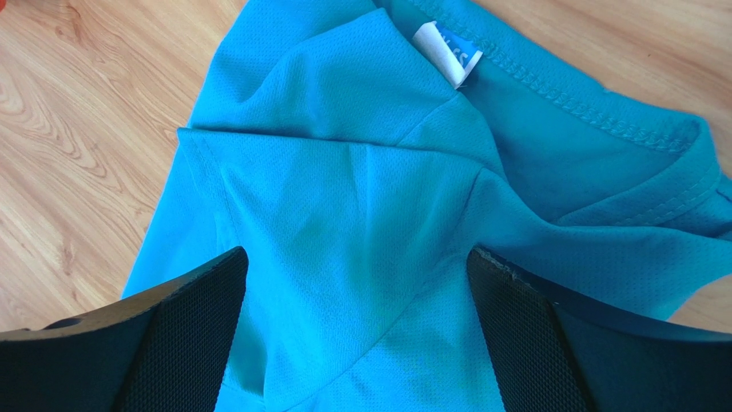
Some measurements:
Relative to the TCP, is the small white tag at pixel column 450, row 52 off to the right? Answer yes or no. yes
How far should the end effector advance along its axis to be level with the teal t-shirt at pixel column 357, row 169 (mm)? 25 mm.
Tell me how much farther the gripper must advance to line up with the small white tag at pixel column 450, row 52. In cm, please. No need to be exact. 5 cm in the pointing direction.
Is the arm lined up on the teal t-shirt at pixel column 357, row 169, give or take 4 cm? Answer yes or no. yes
